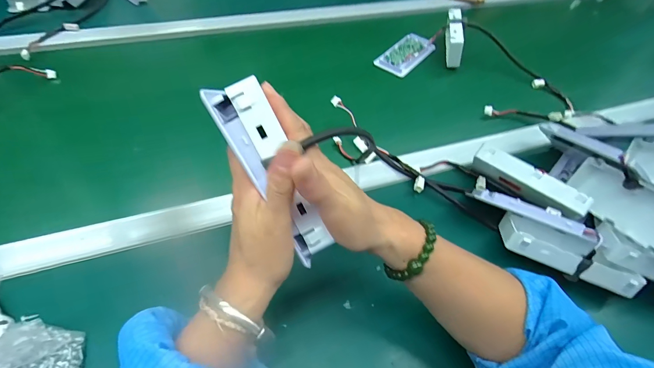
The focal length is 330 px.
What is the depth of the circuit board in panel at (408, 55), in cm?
64.4
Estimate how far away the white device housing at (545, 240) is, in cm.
36.8
